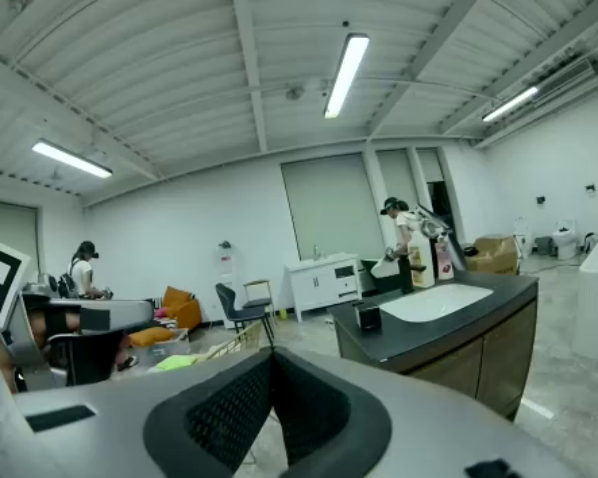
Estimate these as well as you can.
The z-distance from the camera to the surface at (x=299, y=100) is 2.41 m.
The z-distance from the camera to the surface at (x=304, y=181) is 3.56 m.
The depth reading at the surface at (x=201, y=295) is 3.08 m.
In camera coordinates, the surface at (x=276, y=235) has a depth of 3.33 m.
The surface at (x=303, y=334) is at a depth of 2.33 m.
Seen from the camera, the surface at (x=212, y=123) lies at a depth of 2.41 m.
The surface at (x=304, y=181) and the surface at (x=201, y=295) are 2.63 m apart.
